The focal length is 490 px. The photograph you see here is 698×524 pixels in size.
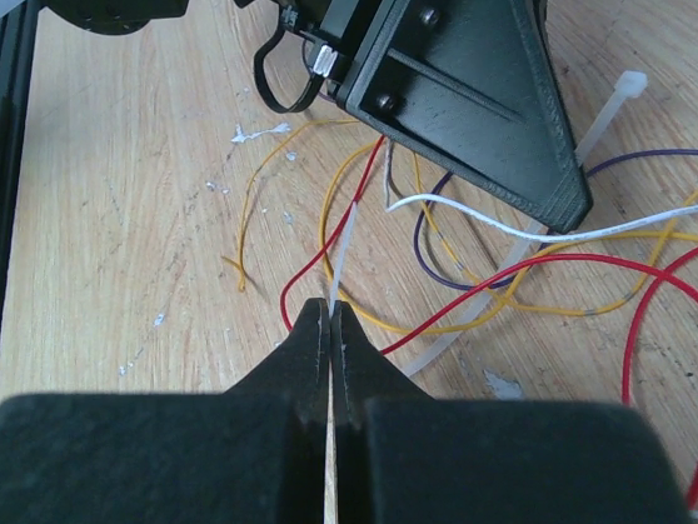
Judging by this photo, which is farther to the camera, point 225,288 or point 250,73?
point 250,73

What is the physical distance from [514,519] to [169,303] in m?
0.238

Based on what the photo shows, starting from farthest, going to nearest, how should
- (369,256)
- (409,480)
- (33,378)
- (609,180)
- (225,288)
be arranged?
(33,378) → (225,288) → (369,256) → (609,180) → (409,480)

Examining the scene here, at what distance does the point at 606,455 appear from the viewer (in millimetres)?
32

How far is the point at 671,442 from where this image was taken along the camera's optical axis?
14.1cm

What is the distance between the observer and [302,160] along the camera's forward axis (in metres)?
0.254

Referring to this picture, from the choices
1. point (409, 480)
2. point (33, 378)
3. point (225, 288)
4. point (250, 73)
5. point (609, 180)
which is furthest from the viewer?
point (250, 73)

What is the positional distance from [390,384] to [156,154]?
0.275 metres

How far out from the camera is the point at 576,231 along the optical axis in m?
0.179

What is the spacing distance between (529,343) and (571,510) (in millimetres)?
147

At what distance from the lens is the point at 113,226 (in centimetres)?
29.4

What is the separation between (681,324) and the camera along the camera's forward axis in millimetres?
153

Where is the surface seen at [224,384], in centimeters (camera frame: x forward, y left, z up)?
(21.0, 5.3, -5.2)

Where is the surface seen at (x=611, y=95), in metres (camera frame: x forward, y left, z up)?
(0.199, -0.107, 0.068)

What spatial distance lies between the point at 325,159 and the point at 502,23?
4.64 inches

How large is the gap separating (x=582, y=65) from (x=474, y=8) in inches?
3.50

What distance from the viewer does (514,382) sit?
165 mm

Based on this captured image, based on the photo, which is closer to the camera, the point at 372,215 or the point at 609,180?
the point at 609,180

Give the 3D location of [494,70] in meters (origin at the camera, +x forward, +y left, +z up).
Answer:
(0.151, -0.045, 0.059)

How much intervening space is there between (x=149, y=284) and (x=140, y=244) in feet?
0.102

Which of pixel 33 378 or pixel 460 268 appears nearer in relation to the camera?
pixel 460 268

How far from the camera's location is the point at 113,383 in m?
0.236

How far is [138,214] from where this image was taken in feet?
0.949
